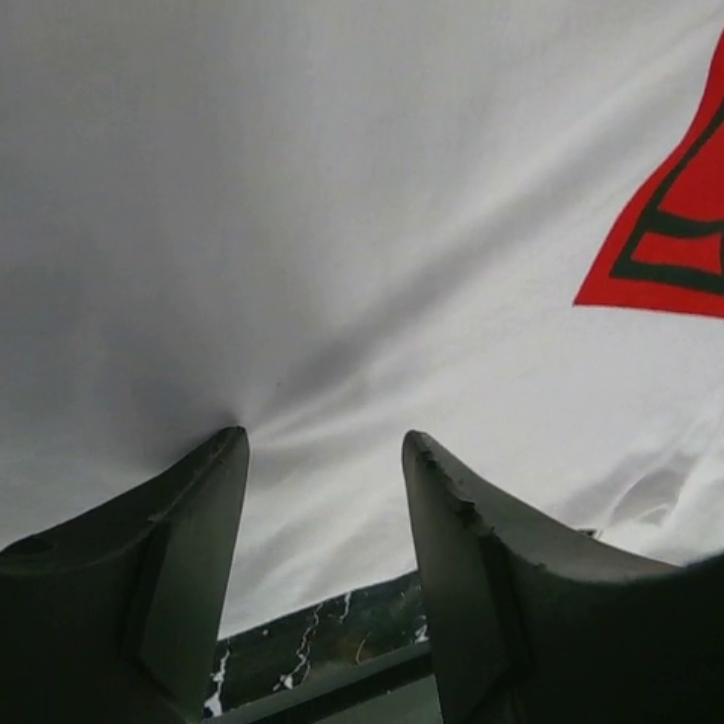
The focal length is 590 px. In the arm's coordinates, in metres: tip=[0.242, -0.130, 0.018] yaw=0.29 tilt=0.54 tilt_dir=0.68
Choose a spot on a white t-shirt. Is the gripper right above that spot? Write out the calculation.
White t-shirt: at (329, 227)
Going straight down, the gripper lands at: (298, 415)
Error right in the image ≈ 0.008 m
Error up in the image ≈ 0.053 m
Image right, in the arm's axes = (cos(yaw), sin(yaw)) = (cos(0.29), sin(0.29)) = (0.958, 0.286)
Image up, in the arm's axes = (-sin(yaw), cos(yaw)) = (-0.286, 0.958)
Move = error right · image right + error up · image up = 0.008 · (0.958, 0.286) + 0.053 · (-0.286, 0.958) = (-0.007, 0.053) m
New position = tip + move = (0.242, -0.130) + (-0.007, 0.053) = (0.235, -0.077) m
Distance to move = √((-0.007)² + 0.053²) = 0.053 m
Lined up (within 0.02 m)? 0.053 ≥ 0.02, so no
